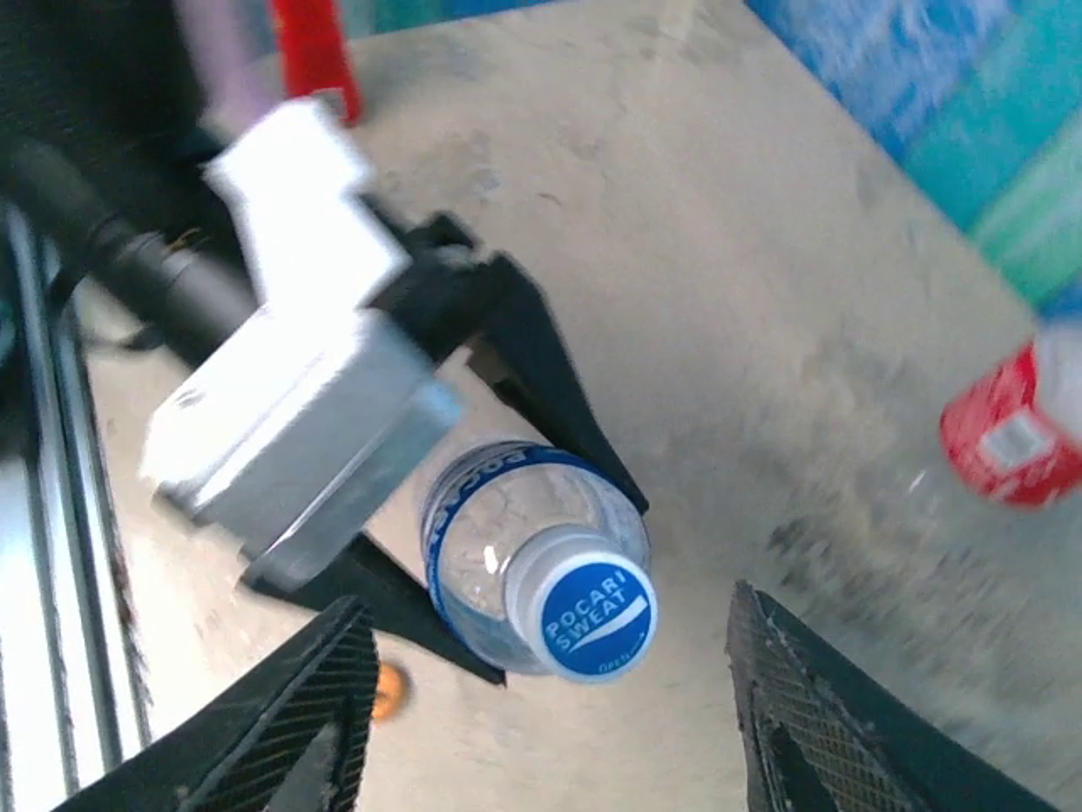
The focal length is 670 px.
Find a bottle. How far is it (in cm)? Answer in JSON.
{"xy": [535, 545], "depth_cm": 15.7}
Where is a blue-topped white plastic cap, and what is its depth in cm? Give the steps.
Pixel: (580, 601)
Endpoints: (524, 548), (638, 662)
Size in pixels = sqrt((638 - 524)**2 + (662 - 548)**2) = 161 px
Actual size ~ 3.6 cm
Distance = focal length * actual size / size in pixels = 670 * 3.6 / 161 = 15.0 cm
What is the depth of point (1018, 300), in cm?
56.4
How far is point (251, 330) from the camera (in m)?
0.115
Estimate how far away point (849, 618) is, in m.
0.419
